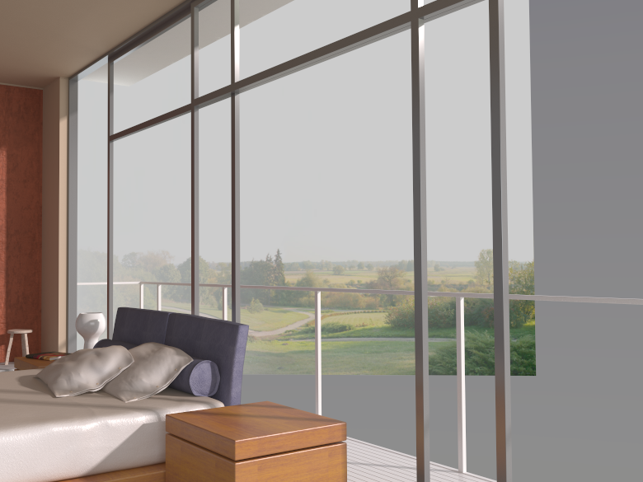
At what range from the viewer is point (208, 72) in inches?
959

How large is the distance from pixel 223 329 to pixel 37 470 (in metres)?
1.20

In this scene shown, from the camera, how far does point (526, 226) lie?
78.1ft

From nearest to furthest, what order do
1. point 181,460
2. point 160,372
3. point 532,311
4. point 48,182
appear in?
point 181,460, point 160,372, point 48,182, point 532,311

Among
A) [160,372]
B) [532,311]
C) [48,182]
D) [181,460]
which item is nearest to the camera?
[181,460]

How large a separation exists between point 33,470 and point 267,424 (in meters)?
1.01

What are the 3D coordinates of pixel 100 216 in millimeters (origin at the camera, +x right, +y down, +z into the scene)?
(-7460, -834, 24353)

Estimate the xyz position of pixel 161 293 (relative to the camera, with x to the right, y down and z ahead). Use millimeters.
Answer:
(-5319, 1760, 24188)

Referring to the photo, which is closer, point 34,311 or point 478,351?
point 34,311

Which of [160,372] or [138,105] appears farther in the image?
[138,105]

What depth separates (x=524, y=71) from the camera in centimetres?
2398

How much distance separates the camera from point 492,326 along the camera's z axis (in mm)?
23751

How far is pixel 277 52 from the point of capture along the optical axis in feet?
79.8

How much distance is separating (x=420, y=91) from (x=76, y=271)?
4.97m

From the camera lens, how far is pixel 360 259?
23974 millimetres

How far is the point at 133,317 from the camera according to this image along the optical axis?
486cm

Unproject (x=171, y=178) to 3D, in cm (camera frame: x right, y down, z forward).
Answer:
(-501, -210, 2431)

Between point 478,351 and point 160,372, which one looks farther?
point 478,351

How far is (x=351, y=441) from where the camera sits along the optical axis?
4.87 meters

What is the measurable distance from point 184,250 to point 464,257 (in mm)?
9201

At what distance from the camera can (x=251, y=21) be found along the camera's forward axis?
570cm

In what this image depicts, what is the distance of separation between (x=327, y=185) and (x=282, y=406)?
68.1 ft

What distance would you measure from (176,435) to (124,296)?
71.7 ft
